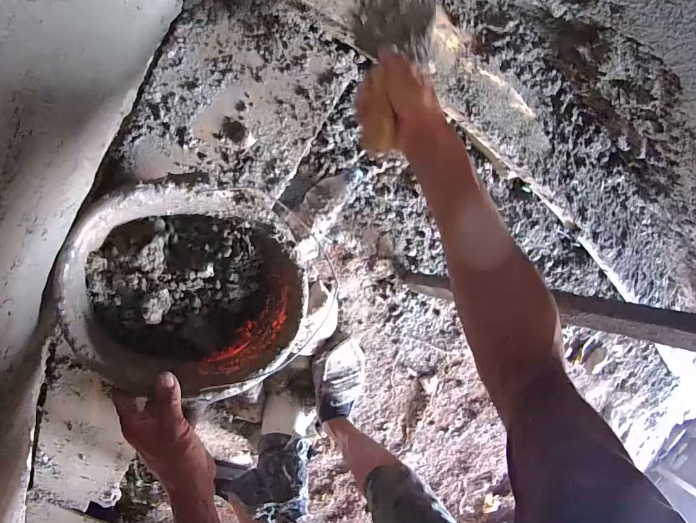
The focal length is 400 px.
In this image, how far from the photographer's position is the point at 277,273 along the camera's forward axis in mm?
464

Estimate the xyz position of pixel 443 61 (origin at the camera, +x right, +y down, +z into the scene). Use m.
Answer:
(0.145, -0.278, 0.501)

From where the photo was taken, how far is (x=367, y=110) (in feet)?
1.239

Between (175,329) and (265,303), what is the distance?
0.375 feet

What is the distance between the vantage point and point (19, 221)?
178 mm

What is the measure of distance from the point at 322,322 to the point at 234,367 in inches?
12.79

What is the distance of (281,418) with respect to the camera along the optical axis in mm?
777

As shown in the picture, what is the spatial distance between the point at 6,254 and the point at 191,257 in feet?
0.855

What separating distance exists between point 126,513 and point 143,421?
1.104 m

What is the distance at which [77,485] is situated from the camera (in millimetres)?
756

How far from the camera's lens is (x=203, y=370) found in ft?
1.367

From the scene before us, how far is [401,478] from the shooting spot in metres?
0.527

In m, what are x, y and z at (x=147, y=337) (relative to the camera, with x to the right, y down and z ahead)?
(-0.230, 0.089, 0.413)

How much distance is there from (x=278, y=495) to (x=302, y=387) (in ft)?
1.001

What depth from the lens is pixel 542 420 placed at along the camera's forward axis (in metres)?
0.248

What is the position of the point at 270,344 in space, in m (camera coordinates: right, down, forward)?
(-0.089, 0.097, 0.450)

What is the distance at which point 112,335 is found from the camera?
0.406m
